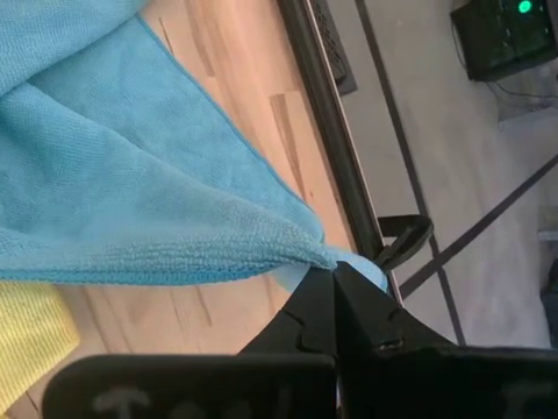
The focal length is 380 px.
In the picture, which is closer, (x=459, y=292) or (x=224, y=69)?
(x=224, y=69)

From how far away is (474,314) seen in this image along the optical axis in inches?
83.51

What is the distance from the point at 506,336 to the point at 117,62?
2.737m

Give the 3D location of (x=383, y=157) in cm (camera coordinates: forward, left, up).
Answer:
(176.0, -49.0, 24.3)

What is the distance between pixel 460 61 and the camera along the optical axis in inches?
91.40

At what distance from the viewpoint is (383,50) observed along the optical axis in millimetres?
1848

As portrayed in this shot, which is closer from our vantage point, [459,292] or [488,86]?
[459,292]

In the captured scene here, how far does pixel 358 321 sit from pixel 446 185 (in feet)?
7.275

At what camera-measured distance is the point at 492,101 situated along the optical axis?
8.266 ft

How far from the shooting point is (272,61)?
1.150 feet

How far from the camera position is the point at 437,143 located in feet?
6.773

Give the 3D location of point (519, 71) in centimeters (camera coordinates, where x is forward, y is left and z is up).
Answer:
(220.8, -144.4, 82.8)

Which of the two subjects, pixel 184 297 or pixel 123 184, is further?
pixel 184 297

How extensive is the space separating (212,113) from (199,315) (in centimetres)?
15.6

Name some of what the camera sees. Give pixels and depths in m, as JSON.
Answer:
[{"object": "turquoise towel", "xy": [88, 175], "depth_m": 0.218}]

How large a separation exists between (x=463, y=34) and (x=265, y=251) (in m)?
2.708

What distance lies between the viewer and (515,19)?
2117 mm

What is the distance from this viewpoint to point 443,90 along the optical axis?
2.163 meters
